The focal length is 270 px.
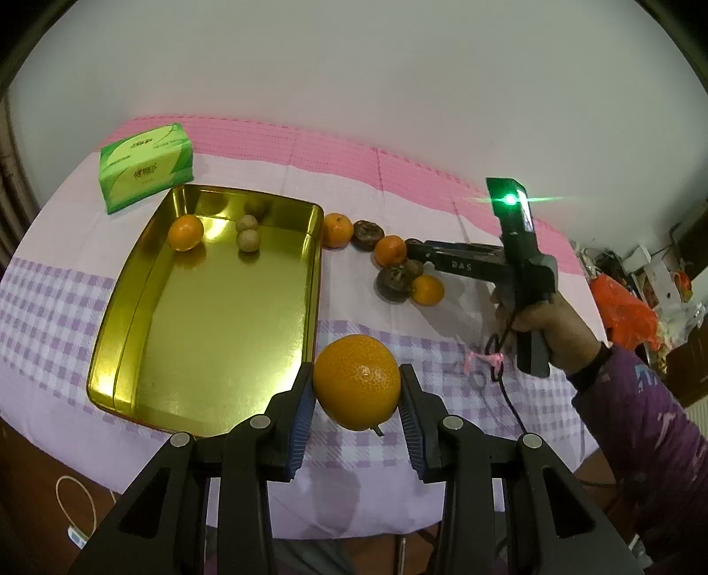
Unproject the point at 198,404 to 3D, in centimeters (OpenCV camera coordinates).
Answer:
(-12.8, 8.6, 18.5)

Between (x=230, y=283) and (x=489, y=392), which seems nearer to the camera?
(x=230, y=283)

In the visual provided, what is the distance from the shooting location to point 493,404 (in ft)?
0.91

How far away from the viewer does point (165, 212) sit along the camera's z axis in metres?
0.22

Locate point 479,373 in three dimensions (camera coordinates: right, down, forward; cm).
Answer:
(14.9, 8.9, 29.5)

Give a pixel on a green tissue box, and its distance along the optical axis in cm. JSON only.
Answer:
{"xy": [146, 166], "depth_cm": 22.7}

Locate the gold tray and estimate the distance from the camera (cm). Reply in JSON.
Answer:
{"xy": [133, 309], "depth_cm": 19.1}

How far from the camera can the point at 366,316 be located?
282mm

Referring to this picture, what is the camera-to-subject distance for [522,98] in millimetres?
347

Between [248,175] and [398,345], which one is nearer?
[398,345]

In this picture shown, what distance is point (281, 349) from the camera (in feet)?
0.77

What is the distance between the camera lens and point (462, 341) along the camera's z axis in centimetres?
31.0

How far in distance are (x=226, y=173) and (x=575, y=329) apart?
0.46m

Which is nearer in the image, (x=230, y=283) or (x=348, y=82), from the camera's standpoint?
(x=230, y=283)

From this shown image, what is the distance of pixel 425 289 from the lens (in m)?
0.30

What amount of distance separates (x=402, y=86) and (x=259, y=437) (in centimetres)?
53.1

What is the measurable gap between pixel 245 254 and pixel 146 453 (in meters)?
0.22

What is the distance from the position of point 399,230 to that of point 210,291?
0.26 m

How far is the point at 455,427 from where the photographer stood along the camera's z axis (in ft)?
0.24
